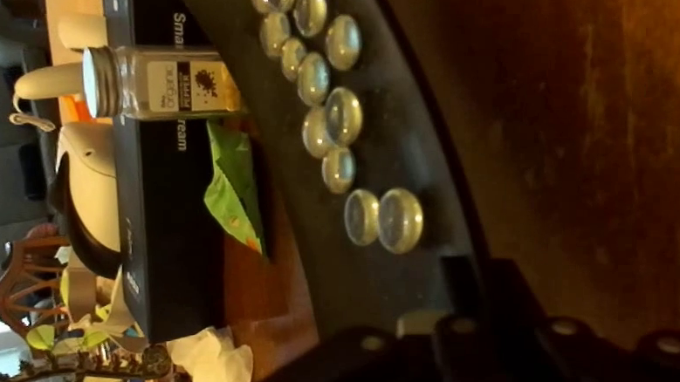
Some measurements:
**Give me the range from the camera to the spot at (x=76, y=133). I need it in mm. Reply in plain English.**
The spot at (x=76, y=133) appears at a camera distance of 629 millimetres.

**How far away does the spot at (x=463, y=221) sit from the point where this was shot? I need it in mm. Reply in plain English.**
Measured from the camera, the spot at (x=463, y=221) is 159 millimetres away.

**which one closer to camera, the spot at (x=44, y=44) or the spot at (x=47, y=374)? Reply in plain English.**
Out of the spot at (x=44, y=44) and the spot at (x=47, y=374), closest to the camera is the spot at (x=47, y=374).

**Need the closer of the spot at (x=621, y=336) and the spot at (x=161, y=27) to the camera. Reply in plain English.**
Between the spot at (x=621, y=336) and the spot at (x=161, y=27), the one that comes first in depth is the spot at (x=621, y=336).

**what depth is the spot at (x=266, y=232) at
I need it in mm. Reply in plain English.**
The depth of the spot at (x=266, y=232) is 457 millimetres.

**Next, the distance between the spot at (x=44, y=44) and the spot at (x=47, y=374). I need it in mm. Reply in plain English.**
The segment joining the spot at (x=44, y=44) and the spot at (x=47, y=374) has a length of 4775 millimetres.

**So how far is the spot at (x=161, y=27) from the spot at (x=76, y=133)? I need it in mm. Reply in plain English.**
Going straight from the spot at (x=161, y=27) to the spot at (x=76, y=133) covers 215 millimetres.

